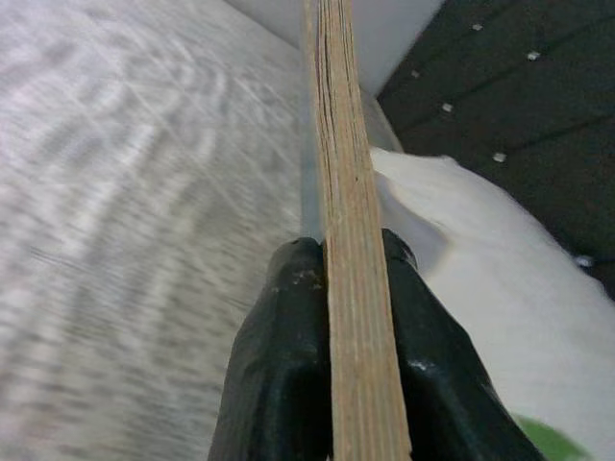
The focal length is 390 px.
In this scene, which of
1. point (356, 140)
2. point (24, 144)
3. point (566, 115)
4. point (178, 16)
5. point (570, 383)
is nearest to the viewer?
point (356, 140)

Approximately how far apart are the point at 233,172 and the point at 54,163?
220 millimetres

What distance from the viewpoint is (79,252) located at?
12.63 inches

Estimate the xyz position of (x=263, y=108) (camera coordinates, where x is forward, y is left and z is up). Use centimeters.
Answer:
(76.6, 9.0, 24.0)

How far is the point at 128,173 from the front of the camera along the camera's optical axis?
1.376ft

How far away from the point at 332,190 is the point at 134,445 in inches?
10.01

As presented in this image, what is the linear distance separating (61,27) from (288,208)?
40.8cm

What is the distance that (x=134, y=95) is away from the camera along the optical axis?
1.750 ft

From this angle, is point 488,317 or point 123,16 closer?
point 488,317

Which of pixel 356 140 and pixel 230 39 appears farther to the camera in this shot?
pixel 230 39

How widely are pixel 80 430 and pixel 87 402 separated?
17 mm

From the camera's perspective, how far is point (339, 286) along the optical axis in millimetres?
63

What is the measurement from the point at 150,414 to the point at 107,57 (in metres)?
0.515

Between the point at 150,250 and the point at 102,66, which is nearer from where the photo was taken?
the point at 150,250

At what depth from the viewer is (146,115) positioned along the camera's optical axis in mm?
516

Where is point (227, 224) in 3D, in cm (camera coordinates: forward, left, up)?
(45.7, 9.6, 0.8)

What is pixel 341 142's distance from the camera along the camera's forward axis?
83 millimetres

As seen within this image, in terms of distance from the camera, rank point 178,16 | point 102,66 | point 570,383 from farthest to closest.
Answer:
point 178,16 > point 102,66 > point 570,383

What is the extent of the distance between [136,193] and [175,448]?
0.820 ft

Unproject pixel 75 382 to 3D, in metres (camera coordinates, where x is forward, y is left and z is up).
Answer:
(0.255, 0.152, -0.099)

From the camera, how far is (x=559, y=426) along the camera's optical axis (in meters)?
0.293

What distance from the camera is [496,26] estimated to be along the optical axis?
3.125 feet

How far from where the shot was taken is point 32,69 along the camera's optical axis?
45.0cm
